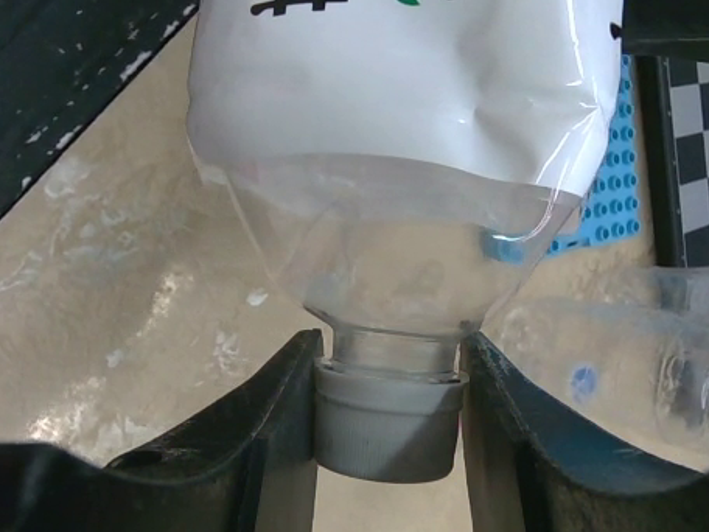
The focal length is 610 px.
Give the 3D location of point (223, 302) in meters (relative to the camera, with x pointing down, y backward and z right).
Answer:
(0.018, -0.302, -0.063)

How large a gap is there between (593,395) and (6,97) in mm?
309

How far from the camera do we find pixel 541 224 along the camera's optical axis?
102 mm

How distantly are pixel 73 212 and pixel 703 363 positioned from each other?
11.18 inches

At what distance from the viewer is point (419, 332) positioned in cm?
11.6

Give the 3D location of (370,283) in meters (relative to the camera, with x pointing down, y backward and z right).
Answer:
(0.003, -0.113, 0.003)

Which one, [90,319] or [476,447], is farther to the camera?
[90,319]

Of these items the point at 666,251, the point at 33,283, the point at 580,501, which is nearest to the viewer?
the point at 580,501

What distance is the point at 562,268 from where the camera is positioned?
0.409m

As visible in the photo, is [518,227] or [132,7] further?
[132,7]

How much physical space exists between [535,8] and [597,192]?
0.323 metres

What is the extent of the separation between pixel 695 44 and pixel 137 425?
0.875 ft

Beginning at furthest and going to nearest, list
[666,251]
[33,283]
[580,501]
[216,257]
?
[666,251] > [216,257] > [33,283] > [580,501]

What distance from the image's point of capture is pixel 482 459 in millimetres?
100

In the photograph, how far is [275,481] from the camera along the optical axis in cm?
8.5

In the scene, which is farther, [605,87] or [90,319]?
[90,319]

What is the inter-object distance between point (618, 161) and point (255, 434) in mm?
378

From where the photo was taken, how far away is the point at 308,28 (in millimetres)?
102

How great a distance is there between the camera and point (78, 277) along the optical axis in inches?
10.71

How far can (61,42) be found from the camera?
25.9 centimetres

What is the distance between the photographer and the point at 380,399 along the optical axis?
0.369 feet

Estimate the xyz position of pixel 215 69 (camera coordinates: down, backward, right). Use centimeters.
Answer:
(-3.4, -10.8, -2.4)

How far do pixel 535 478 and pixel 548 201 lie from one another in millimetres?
50
